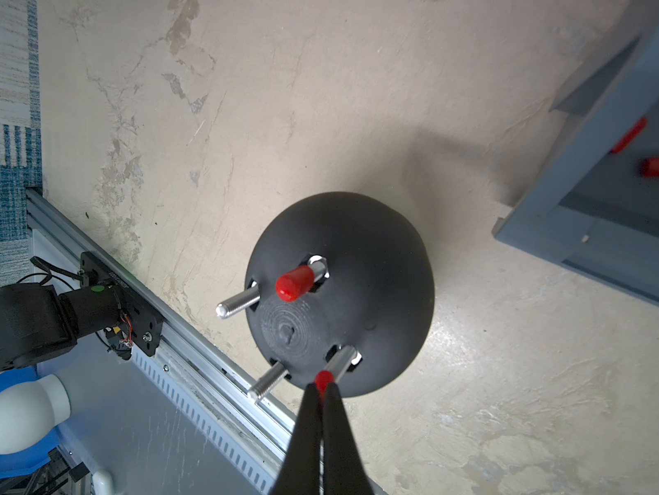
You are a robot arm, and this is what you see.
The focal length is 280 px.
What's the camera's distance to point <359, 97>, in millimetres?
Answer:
about 217 millimetres
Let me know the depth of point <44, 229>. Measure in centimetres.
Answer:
about 51.4 centimetres
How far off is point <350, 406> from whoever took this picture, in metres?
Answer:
about 0.271 metres
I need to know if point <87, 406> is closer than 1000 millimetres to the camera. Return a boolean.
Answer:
true
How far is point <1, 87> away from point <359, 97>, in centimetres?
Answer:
about 62.0 centimetres
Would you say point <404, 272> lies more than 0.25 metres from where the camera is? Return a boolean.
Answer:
false
